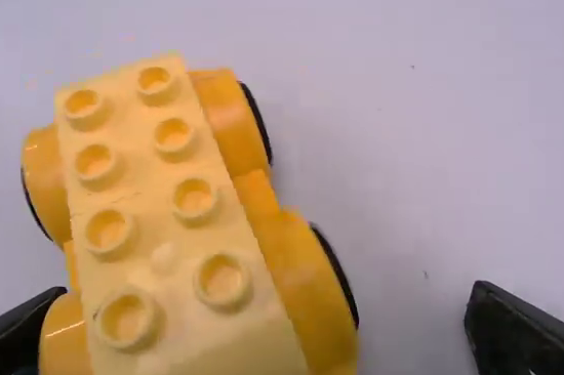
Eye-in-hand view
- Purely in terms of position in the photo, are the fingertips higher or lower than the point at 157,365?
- higher
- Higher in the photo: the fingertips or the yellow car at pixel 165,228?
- the yellow car at pixel 165,228
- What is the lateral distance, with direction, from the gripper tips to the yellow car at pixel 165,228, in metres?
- 0.019 metres left
